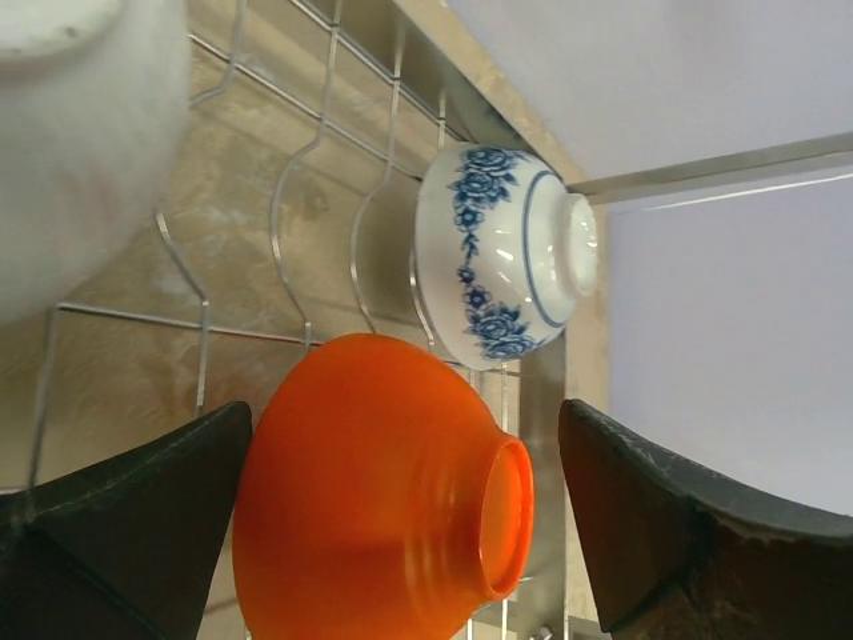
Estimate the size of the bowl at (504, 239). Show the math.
Physical size: about 9.8 cm
Opposite edges: (506, 150), (506, 360)
Apparent size = 360 - 150 = 210 px
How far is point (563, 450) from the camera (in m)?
0.144
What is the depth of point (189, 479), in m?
0.109
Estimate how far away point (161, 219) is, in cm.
18.3
